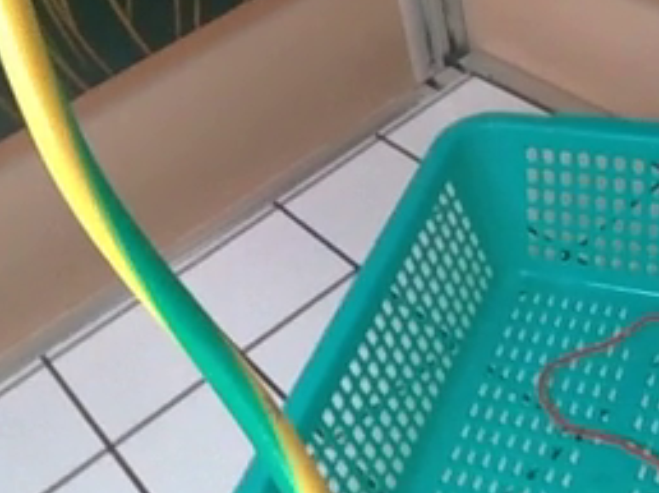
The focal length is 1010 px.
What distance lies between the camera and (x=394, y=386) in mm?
541

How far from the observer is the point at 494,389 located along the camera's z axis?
586 millimetres

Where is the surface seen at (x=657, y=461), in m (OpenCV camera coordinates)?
(0.173, 0.113, 0.525)

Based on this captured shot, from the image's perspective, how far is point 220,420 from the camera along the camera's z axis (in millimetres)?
622

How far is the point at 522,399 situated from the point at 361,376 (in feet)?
0.373

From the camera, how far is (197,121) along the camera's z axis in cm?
78.8

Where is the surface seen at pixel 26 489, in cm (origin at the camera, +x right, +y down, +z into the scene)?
(-18.4, 14.8, 61.8)

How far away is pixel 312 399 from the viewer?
48.0 cm

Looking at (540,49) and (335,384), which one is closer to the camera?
(335,384)

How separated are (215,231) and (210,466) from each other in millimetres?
211

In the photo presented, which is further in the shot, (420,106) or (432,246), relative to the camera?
(420,106)

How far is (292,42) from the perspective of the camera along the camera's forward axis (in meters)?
0.807

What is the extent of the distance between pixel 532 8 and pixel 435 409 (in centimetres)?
35.5

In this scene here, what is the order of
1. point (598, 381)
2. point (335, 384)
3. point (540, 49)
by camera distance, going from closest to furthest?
point (335, 384) < point (598, 381) < point (540, 49)

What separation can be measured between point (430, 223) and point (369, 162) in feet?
0.677

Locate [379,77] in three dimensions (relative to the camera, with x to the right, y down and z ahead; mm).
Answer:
(44, -146, 874)

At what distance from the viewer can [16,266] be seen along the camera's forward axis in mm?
750

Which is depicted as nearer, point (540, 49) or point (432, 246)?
point (432, 246)

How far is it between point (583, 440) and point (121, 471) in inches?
10.79

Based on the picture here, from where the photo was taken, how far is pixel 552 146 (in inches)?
23.10

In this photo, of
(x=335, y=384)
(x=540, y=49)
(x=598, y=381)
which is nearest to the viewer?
(x=335, y=384)

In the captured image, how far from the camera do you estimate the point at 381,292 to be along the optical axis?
1.738 ft

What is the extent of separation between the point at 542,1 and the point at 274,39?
209 millimetres
